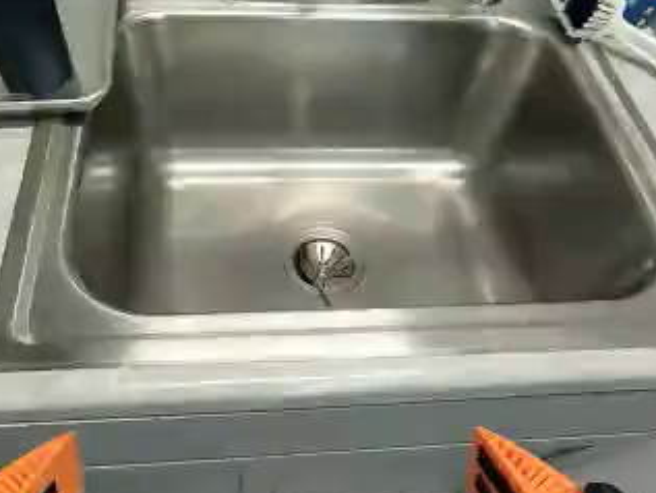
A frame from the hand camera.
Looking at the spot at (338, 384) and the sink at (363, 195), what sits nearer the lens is the spot at (338, 384).
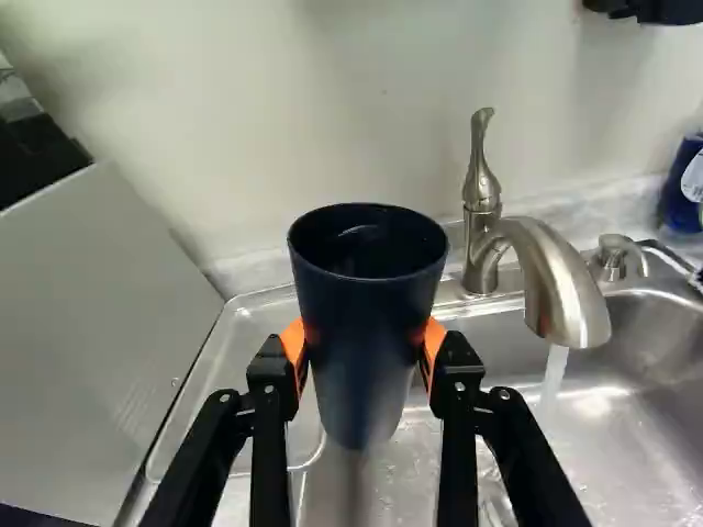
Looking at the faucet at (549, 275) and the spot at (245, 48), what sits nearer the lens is the faucet at (549, 275).
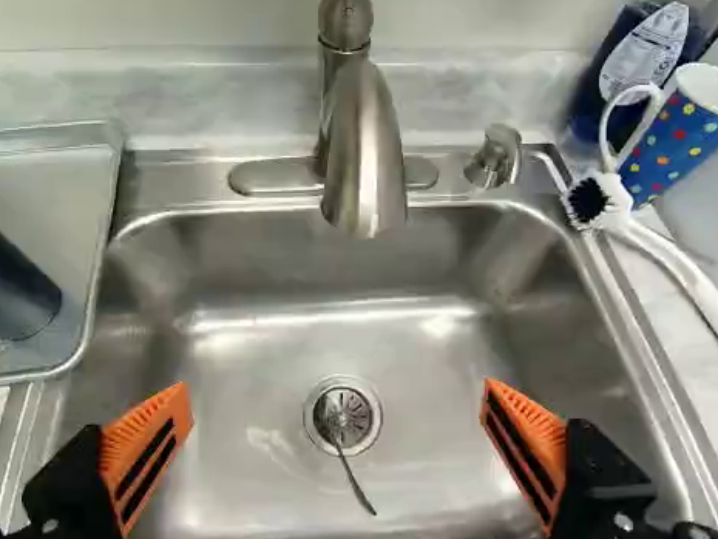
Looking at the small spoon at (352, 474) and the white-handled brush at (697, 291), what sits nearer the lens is the white-handled brush.
